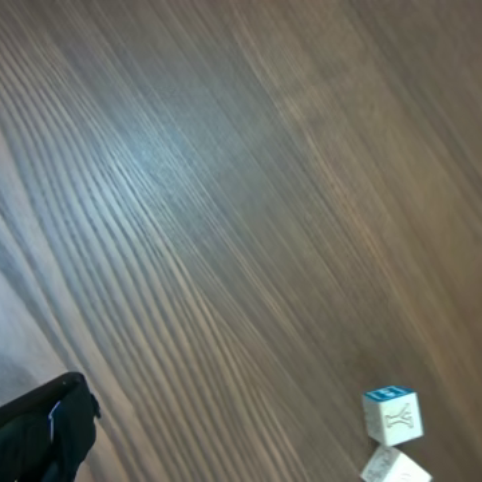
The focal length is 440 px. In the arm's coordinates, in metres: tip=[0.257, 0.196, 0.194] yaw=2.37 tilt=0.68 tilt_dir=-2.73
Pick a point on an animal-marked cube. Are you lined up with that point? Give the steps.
Animal-marked cube: pixel (391, 409)
Going straight down, the gripper lands at: (211, 340)
Offset right in the image ≈ 0.120 m
Offset up in the image ≈ -0.045 m
Image right, in the arm's axes = (cos(yaw), sin(yaw)) = (cos(2.37), sin(2.37)) = (-0.717, 0.697)
Image up, in the arm's axes = (-sin(yaw), cos(yaw)) = (-0.697, -0.717)
Move = offset right × image right + offset up × image up = 0.120 × (-0.717, 0.697) + (-0.045) × (-0.697, -0.717) = (-0.055, 0.116) m
New position = tip + move = (0.257, 0.196) + (-0.055, 0.116) = (0.202, 0.312) m
Distance to move = √((-0.055)² + 0.116²) = 0.128 m
Lined up (within 0.02 m)? 0.128 ≥ 0.02, so no
